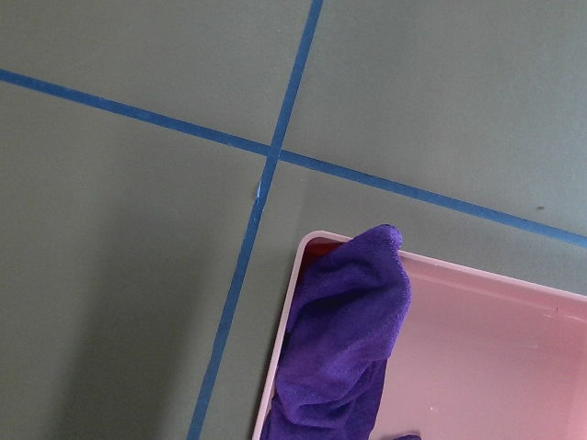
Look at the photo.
1. How far back from the lens is the spot at pixel (220, 227), in millimeters? Number only.
386
2. From this vantage point, how far off is the spot at pixel (9, 101), in millimeters? Number only.
378
3. Work out which of the spot at pixel (363, 363) and the spot at pixel (581, 163) is closer to the camera.
spot at pixel (363, 363)
4. 200 millimetres: is the spot at pixel (230, 335) farther than that from the camera? (Y/N)
Y
5. From this vantage point, how far off is the spot at pixel (247, 93), in millimeters? Number only.
398
6. how far away is the spot at pixel (82, 343) from the camera in this shot
Answer in millimeters. Number only.
368
